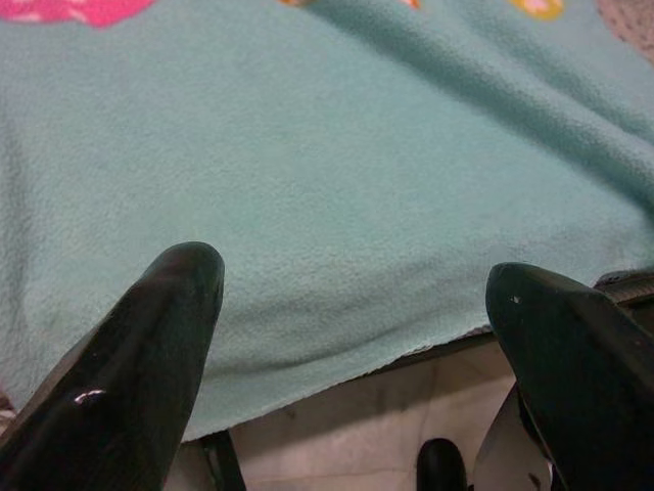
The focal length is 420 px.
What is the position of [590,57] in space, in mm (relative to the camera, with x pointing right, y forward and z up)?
(191, 301, 137)

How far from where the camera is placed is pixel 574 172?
0.773 ft

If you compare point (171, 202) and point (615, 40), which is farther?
point (615, 40)

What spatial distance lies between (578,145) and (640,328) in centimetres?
21.4

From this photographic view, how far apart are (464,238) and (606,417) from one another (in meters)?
0.146

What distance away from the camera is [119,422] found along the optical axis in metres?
0.057

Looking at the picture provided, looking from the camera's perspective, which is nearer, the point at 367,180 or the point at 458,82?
the point at 367,180

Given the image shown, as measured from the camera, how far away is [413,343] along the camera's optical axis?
0.713ft

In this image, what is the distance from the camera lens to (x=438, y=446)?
59.8 cm

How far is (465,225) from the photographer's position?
0.206 metres

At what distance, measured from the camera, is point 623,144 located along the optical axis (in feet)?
0.823

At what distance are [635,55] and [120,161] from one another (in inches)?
15.06

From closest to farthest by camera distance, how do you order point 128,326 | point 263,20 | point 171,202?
point 128,326
point 171,202
point 263,20

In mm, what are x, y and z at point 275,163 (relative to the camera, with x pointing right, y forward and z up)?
(-26, 193, 38)

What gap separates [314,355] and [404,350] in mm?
53

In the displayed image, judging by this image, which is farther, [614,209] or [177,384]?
[614,209]

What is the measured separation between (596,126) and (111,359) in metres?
0.289

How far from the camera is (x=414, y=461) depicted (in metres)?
0.593

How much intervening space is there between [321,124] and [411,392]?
1.724 feet

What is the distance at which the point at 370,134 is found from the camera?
214 millimetres

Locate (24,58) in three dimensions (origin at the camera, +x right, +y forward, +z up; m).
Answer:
(-0.139, 0.183, 0.083)

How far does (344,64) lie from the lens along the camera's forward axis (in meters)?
0.231

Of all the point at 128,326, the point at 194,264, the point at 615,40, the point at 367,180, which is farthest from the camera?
the point at 615,40
